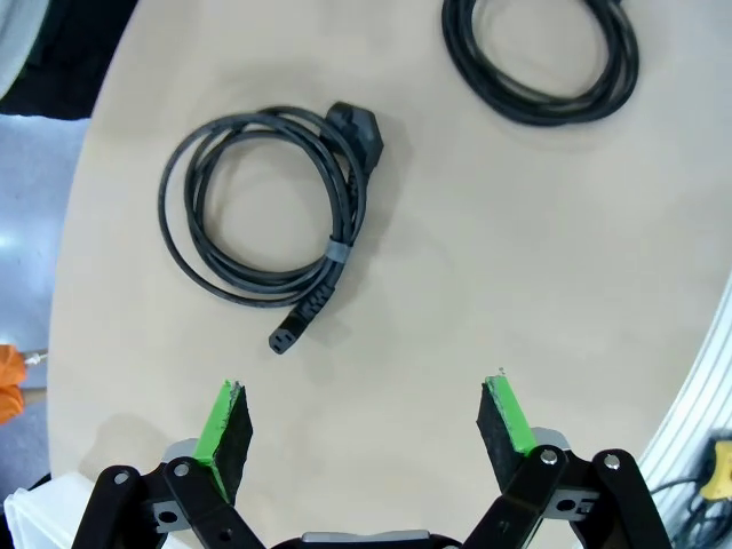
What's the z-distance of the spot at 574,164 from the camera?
26.8 cm
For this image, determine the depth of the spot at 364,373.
31.5 cm
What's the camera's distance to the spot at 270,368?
32.6 cm
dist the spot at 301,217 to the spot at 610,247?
23.3 cm
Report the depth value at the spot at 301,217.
30.4 cm
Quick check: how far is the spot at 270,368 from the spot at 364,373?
7.7 cm
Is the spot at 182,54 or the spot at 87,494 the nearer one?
the spot at 182,54
